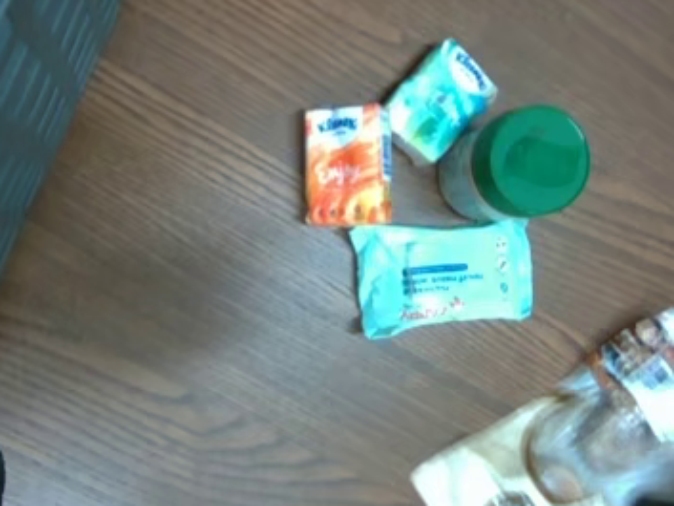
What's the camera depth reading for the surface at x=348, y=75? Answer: 16.7 inches.
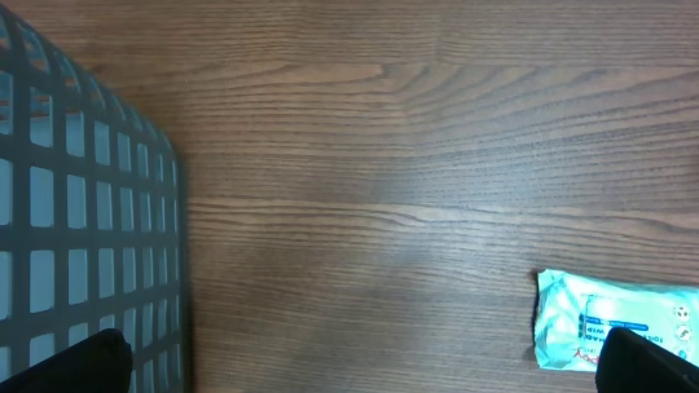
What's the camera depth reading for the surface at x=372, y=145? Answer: 14.2 inches.
